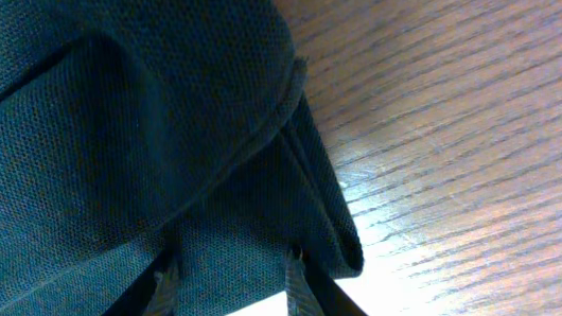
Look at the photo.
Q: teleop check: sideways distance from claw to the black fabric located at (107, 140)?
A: 2.9 centimeters to the left
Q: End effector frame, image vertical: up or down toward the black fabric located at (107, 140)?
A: up
